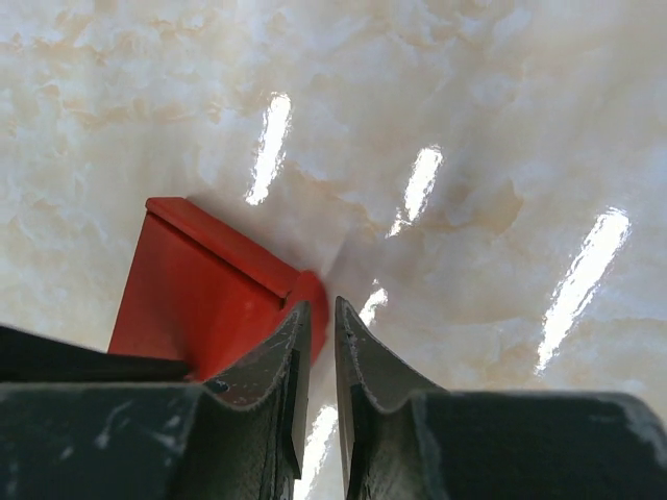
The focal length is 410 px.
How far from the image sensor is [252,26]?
0.18 meters

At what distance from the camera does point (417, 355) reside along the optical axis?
18.1 cm

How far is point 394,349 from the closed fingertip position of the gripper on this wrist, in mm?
53

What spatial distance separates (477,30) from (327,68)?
5.9 centimetres

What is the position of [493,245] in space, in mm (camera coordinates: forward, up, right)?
(160, 3, 63)

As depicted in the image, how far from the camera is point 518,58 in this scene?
0.14 metres

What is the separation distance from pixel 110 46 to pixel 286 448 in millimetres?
221

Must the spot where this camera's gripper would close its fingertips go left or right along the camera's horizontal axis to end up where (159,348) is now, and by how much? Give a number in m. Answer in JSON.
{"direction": "left", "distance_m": 0.080}

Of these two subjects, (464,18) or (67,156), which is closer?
(464,18)

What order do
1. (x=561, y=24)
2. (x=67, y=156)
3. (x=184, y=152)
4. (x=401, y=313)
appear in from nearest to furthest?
(x=561, y=24) → (x=401, y=313) → (x=184, y=152) → (x=67, y=156)

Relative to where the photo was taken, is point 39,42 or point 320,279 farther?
point 39,42

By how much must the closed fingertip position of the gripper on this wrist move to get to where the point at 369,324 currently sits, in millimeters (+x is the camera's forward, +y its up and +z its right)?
(38, -12, 20)

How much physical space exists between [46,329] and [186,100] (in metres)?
0.20

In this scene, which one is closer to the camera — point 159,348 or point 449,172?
point 449,172

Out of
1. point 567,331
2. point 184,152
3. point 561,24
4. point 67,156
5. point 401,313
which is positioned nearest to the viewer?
point 561,24

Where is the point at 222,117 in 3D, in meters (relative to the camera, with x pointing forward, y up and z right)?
(0.191, 0.064, -0.052)

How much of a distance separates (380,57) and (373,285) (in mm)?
94

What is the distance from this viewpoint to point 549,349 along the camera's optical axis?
0.16 m

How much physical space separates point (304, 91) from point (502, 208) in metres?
0.10

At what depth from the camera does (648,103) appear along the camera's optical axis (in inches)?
5.22

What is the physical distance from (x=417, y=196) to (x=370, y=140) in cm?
3.0

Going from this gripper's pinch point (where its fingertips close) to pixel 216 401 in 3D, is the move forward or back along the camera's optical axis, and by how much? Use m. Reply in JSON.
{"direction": "back", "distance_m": 0.111}

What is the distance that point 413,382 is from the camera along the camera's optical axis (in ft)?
0.26

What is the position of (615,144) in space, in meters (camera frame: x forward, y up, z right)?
(0.138, 0.037, 0.096)

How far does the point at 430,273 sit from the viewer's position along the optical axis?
0.17 m

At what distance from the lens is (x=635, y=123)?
0.442ft

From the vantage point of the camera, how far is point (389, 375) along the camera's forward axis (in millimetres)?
82
